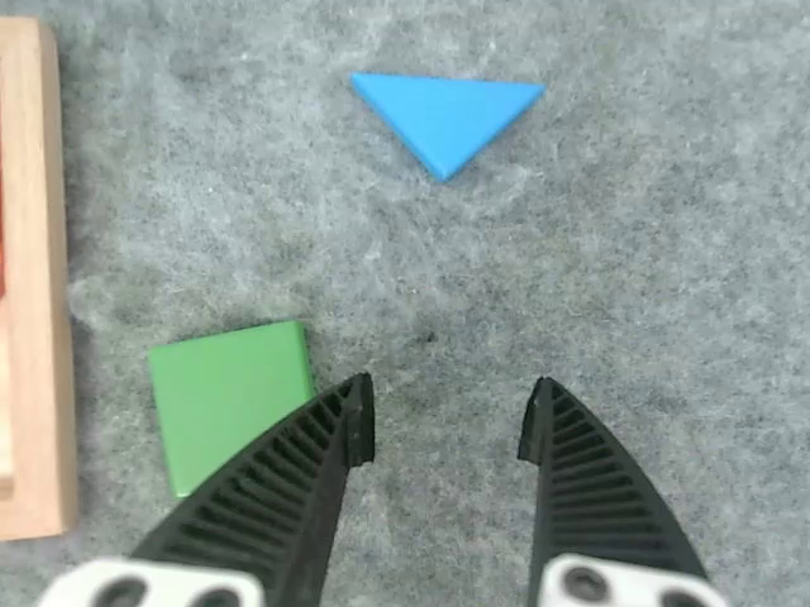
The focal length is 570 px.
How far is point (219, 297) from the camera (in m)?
0.145
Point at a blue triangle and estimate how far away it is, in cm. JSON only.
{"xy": [446, 114], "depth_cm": 14.2}
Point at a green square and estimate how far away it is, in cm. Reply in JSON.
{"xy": [229, 398], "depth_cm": 13.3}
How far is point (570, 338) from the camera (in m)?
0.149
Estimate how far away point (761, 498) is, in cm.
15.1
